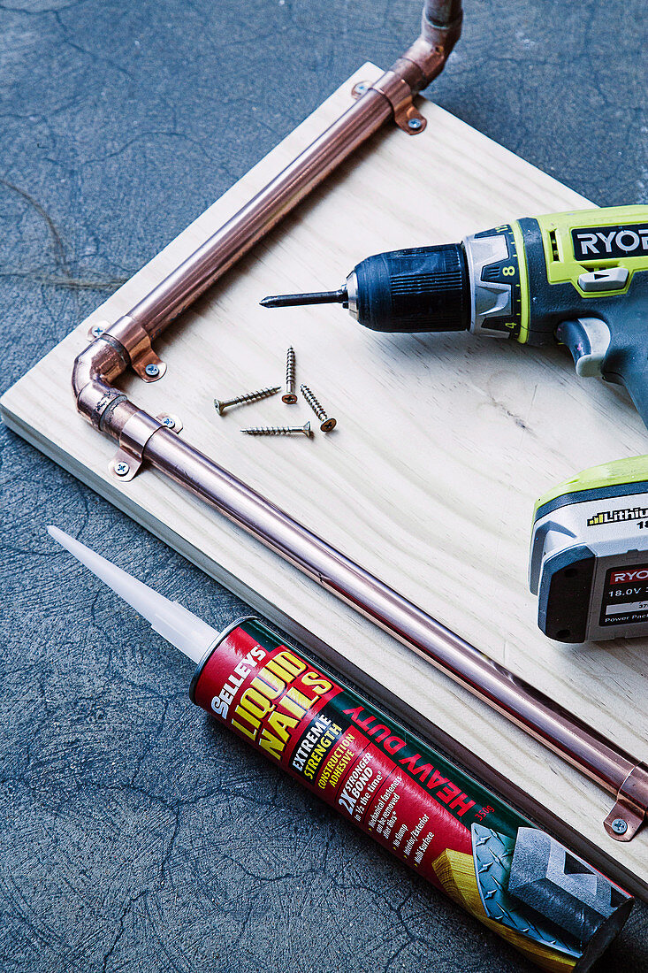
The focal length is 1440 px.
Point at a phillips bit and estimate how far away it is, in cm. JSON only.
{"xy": [307, 299], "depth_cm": 77.0}
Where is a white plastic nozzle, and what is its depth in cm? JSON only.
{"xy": [145, 601], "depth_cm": 72.2}
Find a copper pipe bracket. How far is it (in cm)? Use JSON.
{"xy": [396, 101], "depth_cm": 84.6}
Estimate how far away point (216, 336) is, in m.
0.796
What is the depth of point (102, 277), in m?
0.857
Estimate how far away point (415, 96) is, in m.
0.867
